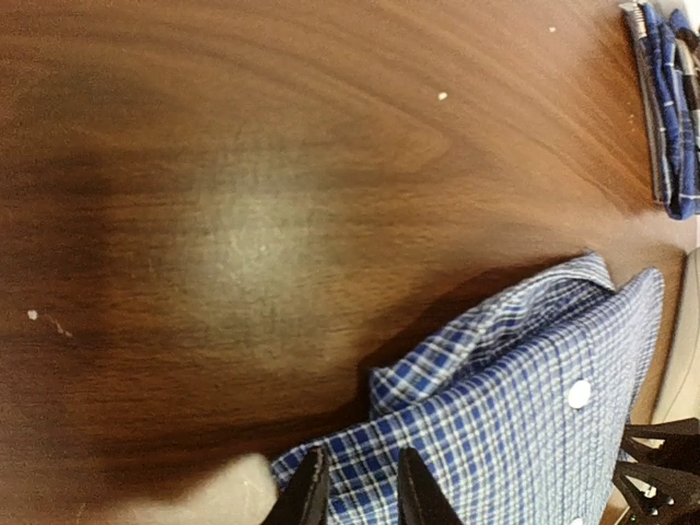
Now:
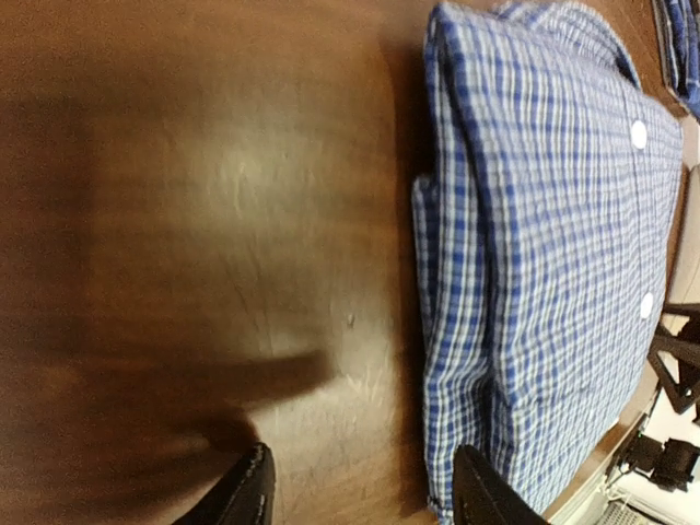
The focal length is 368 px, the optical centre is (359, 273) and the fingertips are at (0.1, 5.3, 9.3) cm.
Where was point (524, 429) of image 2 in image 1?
out of view
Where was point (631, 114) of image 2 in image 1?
[570, 377]
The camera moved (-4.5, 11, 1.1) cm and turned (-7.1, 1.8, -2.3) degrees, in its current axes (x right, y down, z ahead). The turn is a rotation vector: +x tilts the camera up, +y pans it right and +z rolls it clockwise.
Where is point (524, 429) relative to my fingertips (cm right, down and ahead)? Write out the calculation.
Match in image 1: out of view, so can't triangulate
Depth ≈ 10.6 cm
Right of the camera ≈ 5.5 cm
Down from the camera ≈ 5.1 cm
Offset = (right, down, depth) - fingertips = (5.5, 5.1, 10.6) - (0.1, 5.3, 9.3) = (5.4, -0.2, 1.3) cm
Would closing now pinch that exact spot? no
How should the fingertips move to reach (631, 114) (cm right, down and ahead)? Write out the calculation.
Match in image 1: (570, 377)
Lens distortion: too large to triangulate
Depth ≈ 13.2 cm
Right of the camera ≈ 13.1 cm
Down from the camera ≈ -7.7 cm
Offset = (right, down, depth) - fingertips = (13.1, -7.7, 13.2) - (0.1, 5.3, 9.3) = (13.0, -13.0, 3.9) cm
Would closing now pinch that exact spot? no
